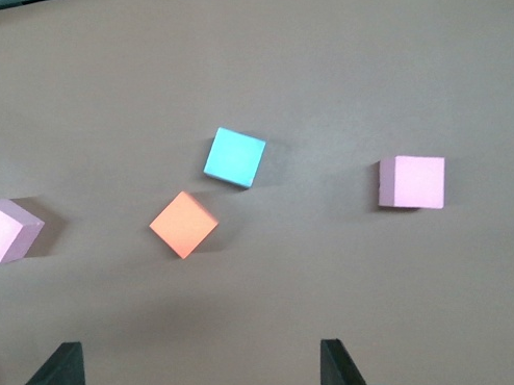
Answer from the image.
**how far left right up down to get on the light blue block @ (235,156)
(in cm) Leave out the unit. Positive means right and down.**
(2.1, -7.2)

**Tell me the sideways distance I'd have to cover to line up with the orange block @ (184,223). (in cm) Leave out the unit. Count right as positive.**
-4.2

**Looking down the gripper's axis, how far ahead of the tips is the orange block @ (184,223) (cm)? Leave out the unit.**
33.0

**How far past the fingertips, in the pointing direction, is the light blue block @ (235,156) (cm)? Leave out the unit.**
34.2

